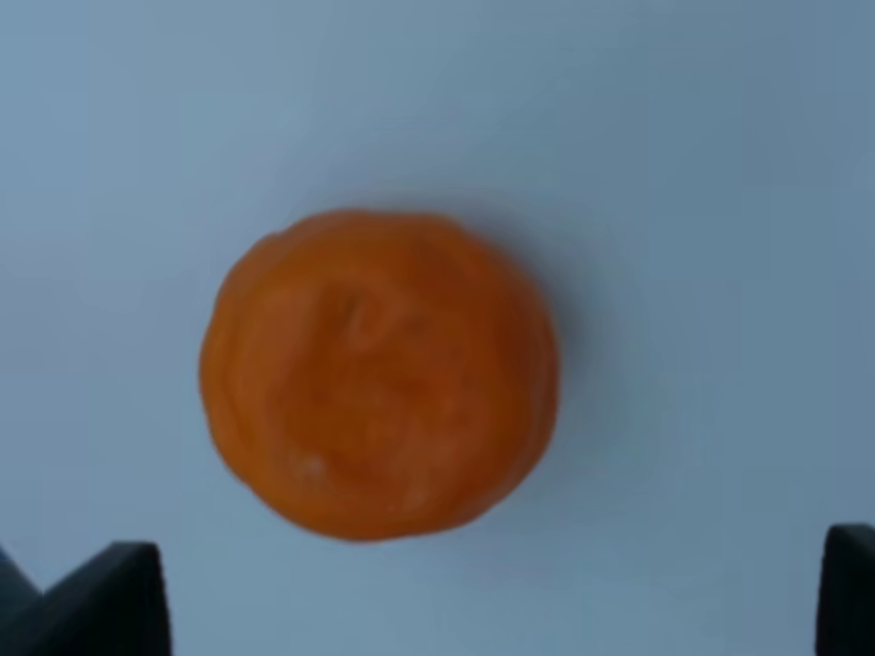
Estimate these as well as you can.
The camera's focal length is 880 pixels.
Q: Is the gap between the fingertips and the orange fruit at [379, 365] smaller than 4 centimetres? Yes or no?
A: No
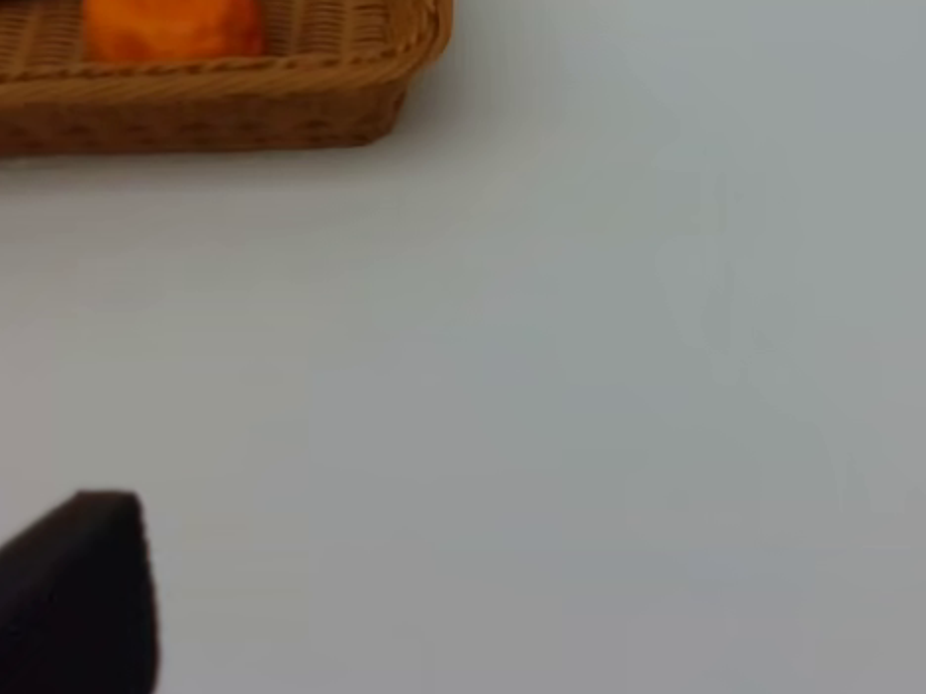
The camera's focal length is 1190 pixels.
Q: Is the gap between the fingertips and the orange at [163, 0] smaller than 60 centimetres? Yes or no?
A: Yes
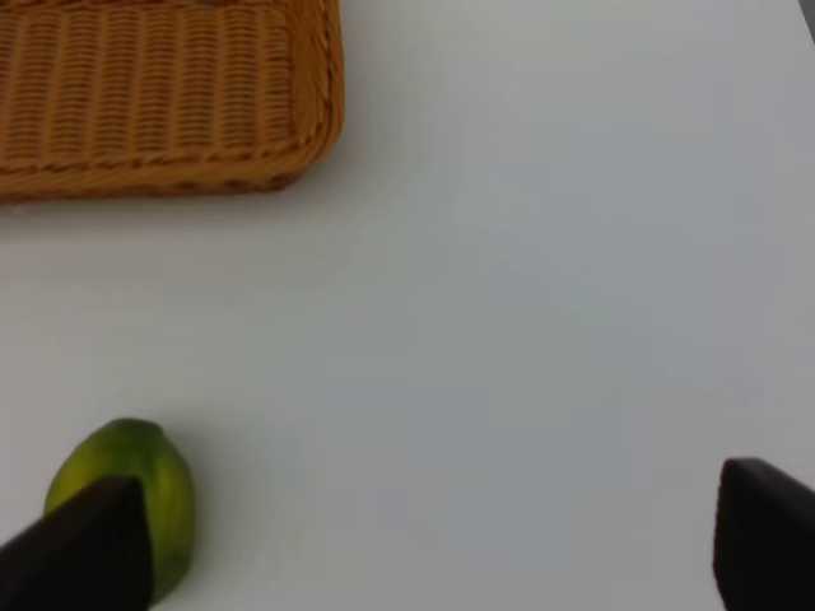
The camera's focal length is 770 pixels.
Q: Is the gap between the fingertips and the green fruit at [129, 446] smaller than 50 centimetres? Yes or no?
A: Yes
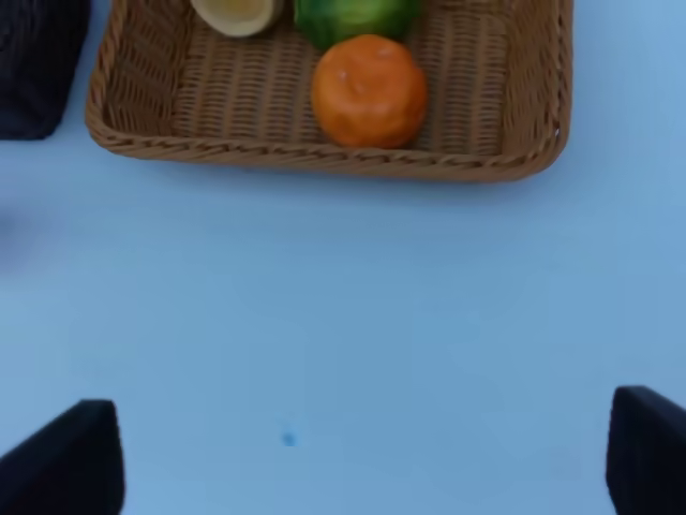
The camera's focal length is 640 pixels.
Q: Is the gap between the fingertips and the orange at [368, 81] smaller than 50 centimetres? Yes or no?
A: Yes
